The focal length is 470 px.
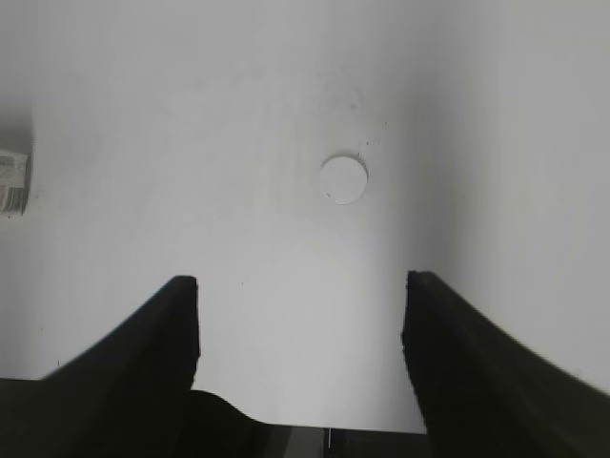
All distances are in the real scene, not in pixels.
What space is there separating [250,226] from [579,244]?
25.7cm

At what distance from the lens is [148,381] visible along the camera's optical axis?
0.086 m

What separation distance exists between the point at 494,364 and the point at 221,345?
34.0cm

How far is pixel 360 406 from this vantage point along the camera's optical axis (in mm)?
379

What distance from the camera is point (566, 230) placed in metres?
0.362

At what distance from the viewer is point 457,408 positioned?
8.7 cm

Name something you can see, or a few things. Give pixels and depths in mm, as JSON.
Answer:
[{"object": "bottle", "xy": [13, 183], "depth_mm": 388}, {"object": "cap", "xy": [343, 178], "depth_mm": 375}]

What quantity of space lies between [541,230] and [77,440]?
14.57 inches

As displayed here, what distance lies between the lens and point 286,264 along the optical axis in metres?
0.384

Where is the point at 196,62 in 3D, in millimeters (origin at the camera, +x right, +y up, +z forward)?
(-91, 123, 389)

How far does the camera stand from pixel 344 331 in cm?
38.0

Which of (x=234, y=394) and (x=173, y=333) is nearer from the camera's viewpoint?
(x=173, y=333)

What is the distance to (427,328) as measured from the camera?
102mm

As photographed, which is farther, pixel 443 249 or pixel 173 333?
pixel 443 249

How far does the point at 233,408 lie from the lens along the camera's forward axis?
40.5cm

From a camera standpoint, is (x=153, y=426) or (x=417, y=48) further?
(x=417, y=48)

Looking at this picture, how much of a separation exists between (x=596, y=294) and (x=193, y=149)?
337 millimetres

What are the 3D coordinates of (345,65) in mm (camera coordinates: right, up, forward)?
(31, 118, 377)
